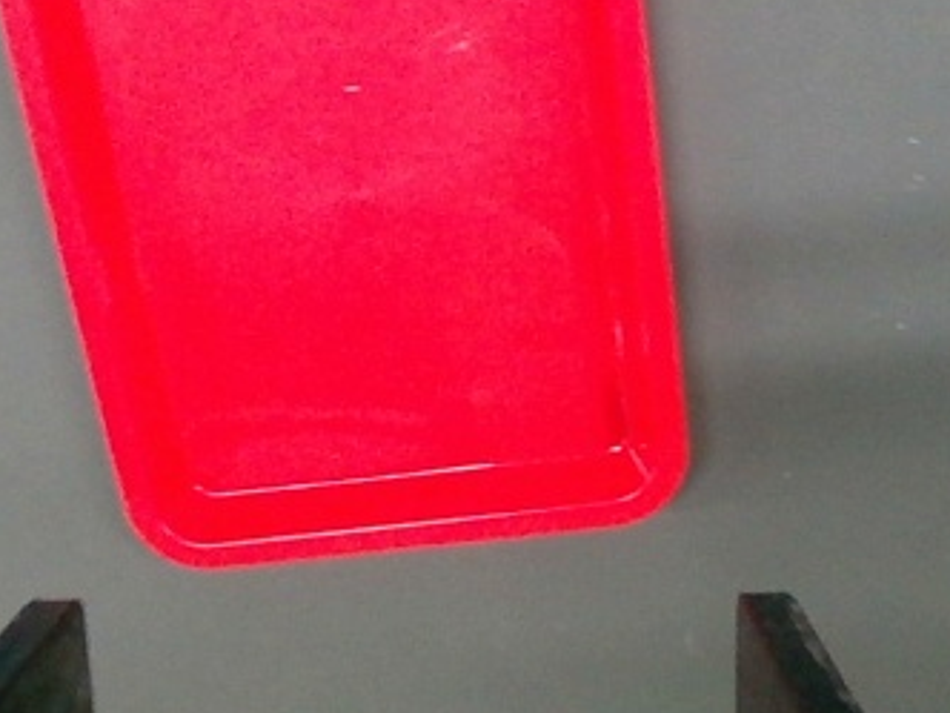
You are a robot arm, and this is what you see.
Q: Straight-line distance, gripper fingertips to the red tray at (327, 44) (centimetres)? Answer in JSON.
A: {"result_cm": 35.9}
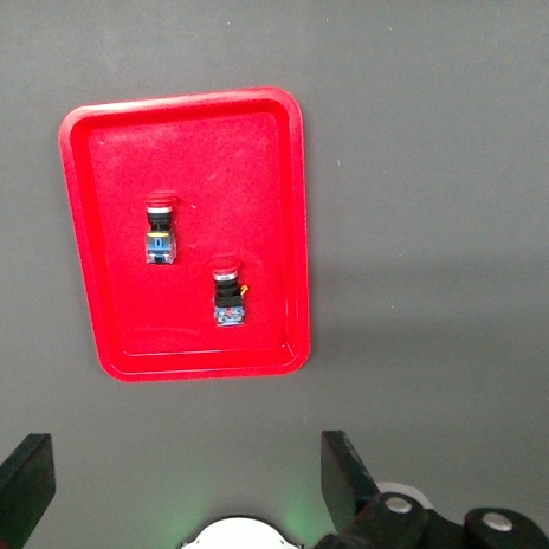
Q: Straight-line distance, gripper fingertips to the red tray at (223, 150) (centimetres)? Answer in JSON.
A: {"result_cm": 41.6}
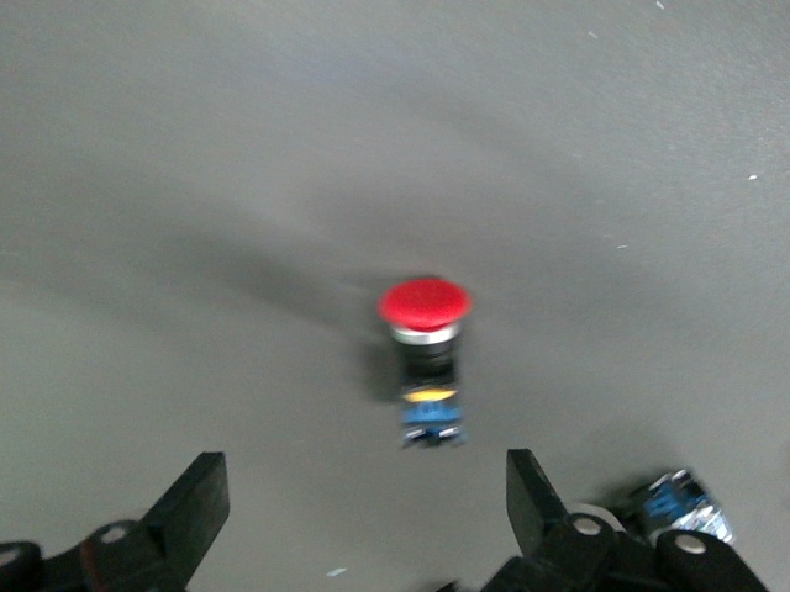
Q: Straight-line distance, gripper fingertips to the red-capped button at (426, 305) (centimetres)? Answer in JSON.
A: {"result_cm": 7.8}
